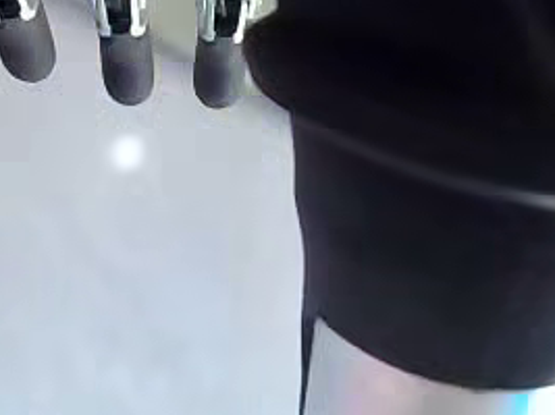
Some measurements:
(1) What's the distance from my viewpoint to pixel 429,164?
a) 9 centimetres
b) 6 centimetres
c) 14 centimetres
Solution: b
(2) Depth check: is pixel 391,111 in front of pixel 131,335 from the camera's point of view?
a) No
b) Yes
Solution: b
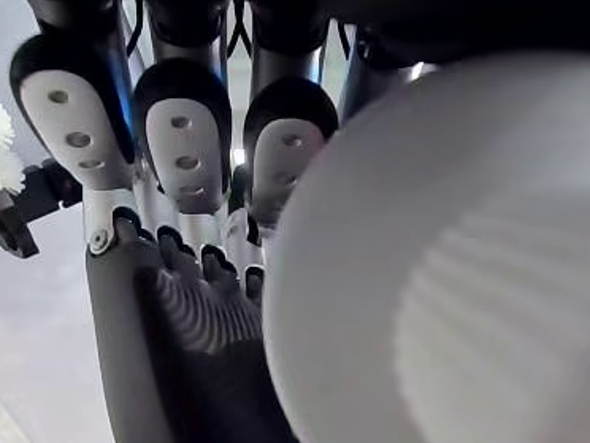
(3) What's the distance from my viewpoint to the white cap at 536,338?
a) 6 centimetres
b) 8 centimetres
Solution: a
